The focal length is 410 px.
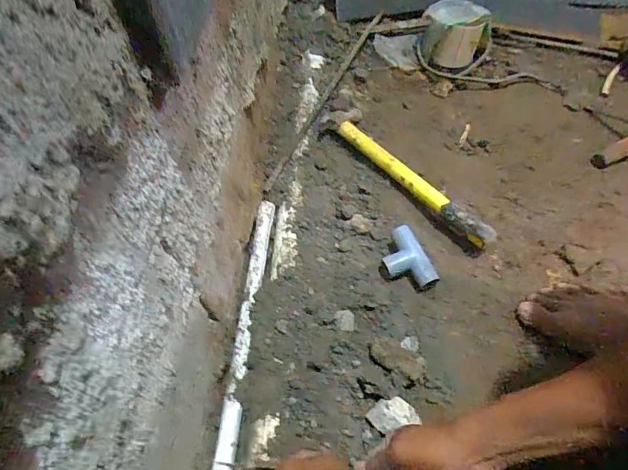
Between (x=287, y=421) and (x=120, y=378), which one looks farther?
(x=287, y=421)

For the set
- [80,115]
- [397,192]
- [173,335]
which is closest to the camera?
[80,115]

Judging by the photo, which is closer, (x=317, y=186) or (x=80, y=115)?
(x=80, y=115)

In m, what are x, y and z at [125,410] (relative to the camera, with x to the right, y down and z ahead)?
(-0.136, 0.126, 0.292)

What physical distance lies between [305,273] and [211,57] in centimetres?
29.3

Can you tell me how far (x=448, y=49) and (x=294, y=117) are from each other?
33.2 cm

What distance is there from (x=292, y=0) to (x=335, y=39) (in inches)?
6.96

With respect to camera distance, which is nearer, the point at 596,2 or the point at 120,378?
the point at 120,378

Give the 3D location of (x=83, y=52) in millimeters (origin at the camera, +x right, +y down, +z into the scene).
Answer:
(-126, -99, 221)

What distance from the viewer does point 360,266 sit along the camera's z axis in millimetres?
558

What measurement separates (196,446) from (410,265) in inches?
13.11

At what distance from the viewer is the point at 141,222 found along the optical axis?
1.038ft

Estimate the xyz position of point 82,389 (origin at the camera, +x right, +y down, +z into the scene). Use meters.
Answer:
(-0.141, 0.094, 0.247)

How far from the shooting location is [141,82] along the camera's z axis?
1.000 ft

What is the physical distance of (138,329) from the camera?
312 millimetres

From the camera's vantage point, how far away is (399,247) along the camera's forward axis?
21.76 inches

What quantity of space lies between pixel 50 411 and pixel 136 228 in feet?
0.44

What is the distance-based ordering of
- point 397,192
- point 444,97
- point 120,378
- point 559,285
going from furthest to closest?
point 444,97 → point 397,192 → point 559,285 → point 120,378

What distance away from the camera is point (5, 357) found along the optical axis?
0.572 feet

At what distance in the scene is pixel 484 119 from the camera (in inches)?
29.34

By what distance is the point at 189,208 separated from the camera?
0.40 meters

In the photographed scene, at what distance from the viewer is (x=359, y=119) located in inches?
28.80

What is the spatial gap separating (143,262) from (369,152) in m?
0.43
